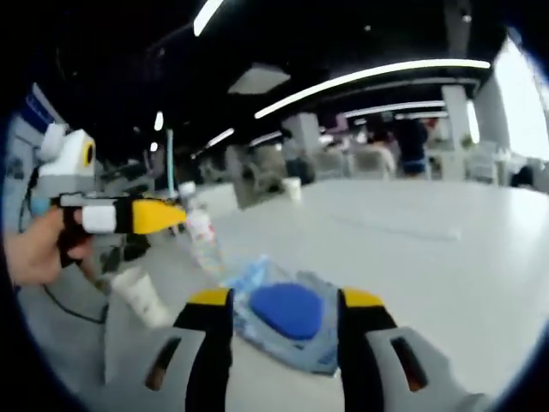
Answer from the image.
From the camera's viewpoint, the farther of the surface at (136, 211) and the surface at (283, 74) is the surface at (283, 74).
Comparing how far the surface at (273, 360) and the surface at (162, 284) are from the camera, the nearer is the surface at (273, 360).
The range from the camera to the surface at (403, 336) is 0.048 meters.
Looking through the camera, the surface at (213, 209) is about 1.975 meters away.
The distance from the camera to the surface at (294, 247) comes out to 0.375 meters.
